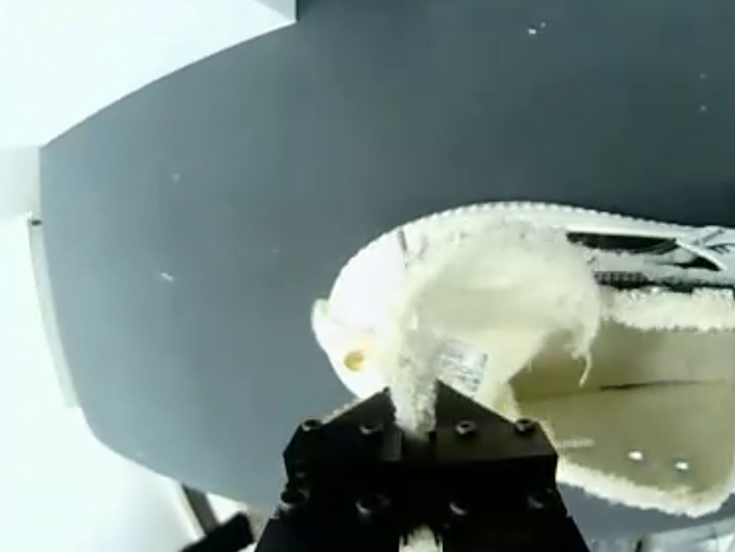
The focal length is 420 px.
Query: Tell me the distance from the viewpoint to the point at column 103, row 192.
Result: approximately 0.32 meters
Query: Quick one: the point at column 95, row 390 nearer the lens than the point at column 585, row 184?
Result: no
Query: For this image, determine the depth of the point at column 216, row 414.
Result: approximately 0.31 meters
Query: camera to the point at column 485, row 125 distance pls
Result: approximately 0.19 meters
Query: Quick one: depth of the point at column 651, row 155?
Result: approximately 0.16 meters
